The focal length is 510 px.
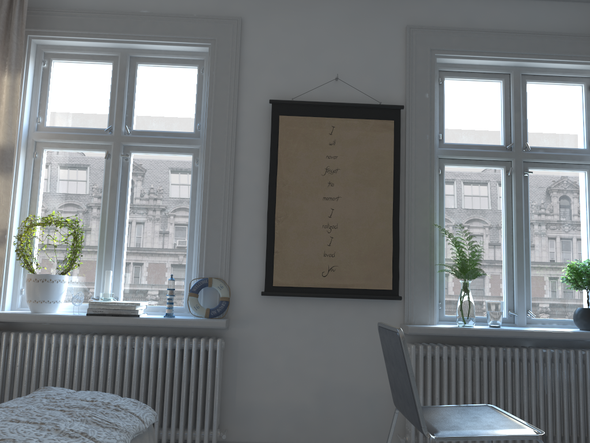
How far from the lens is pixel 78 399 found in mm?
1416

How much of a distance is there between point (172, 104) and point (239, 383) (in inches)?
67.2

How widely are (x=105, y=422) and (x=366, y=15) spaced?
2.73 meters

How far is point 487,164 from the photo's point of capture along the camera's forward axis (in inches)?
123

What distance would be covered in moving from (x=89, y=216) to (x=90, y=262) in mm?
278

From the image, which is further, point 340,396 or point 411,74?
point 411,74

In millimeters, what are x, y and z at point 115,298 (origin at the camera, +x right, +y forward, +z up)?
(-1040, 2960, -391)

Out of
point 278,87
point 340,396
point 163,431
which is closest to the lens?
point 163,431

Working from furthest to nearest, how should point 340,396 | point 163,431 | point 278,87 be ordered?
point 278,87, point 340,396, point 163,431

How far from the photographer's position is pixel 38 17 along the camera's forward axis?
9.91ft

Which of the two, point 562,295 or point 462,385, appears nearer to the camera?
point 462,385

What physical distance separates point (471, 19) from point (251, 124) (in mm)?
1498

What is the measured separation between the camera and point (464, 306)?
2807 millimetres

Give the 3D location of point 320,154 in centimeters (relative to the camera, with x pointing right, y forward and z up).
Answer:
(15, 295, 44)

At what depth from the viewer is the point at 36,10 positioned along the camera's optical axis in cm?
303

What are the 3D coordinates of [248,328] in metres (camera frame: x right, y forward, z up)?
(-0.26, 2.87, -0.55)

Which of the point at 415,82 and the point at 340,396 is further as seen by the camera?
the point at 415,82

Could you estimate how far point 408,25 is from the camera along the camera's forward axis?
308cm

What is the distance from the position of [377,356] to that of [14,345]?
195 cm

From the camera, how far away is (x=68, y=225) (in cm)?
303

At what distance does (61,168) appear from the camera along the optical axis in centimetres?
307

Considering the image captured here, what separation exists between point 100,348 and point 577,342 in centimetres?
266

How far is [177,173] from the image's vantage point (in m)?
3.09
